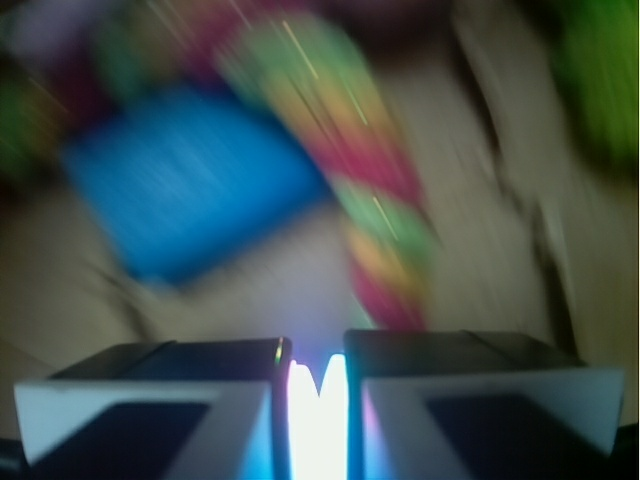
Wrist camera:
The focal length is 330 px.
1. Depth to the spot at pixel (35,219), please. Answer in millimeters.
85 mm
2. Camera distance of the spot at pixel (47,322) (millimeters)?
81 mm
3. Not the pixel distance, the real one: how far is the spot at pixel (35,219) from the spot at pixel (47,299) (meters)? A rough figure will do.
0.02 m
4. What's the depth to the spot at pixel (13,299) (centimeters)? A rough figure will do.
8 cm
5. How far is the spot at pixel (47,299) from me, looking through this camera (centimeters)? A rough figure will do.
8 cm
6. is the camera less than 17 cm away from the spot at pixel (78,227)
yes
